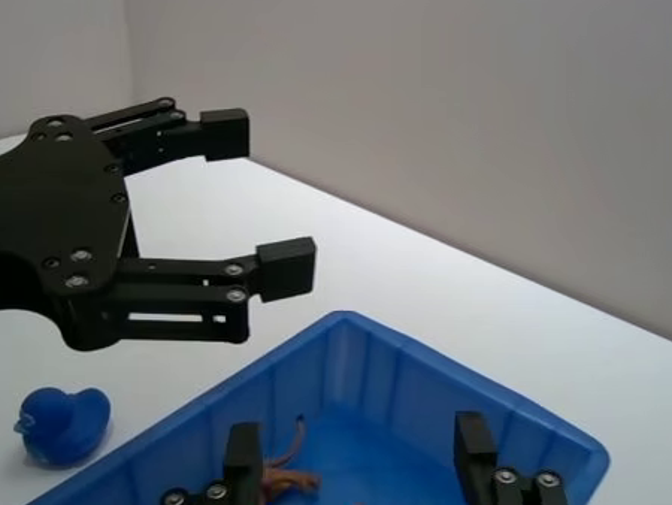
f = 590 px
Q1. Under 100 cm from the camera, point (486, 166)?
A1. Yes

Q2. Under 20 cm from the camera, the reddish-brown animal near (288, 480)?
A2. No

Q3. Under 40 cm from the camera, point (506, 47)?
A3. No

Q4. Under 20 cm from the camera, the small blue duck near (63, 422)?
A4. No

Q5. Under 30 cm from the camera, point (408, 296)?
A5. No

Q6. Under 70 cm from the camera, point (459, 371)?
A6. Yes

